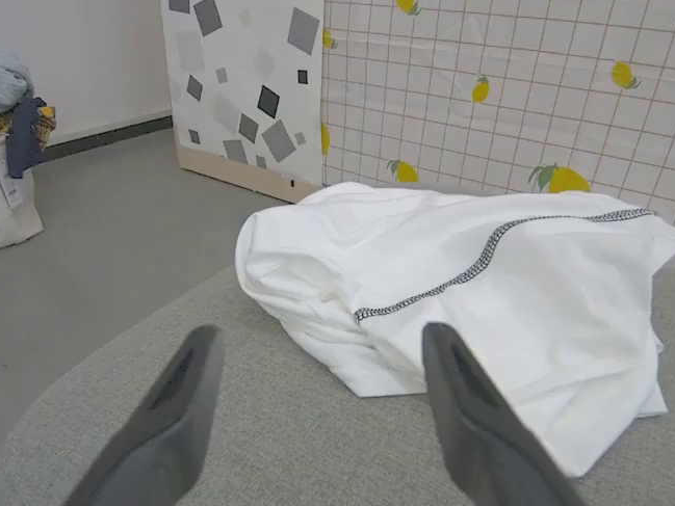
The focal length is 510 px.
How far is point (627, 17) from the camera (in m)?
0.78
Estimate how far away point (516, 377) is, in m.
0.25
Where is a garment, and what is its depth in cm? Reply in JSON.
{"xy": [367, 262], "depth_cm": 33.3}
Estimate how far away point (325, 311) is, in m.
0.31
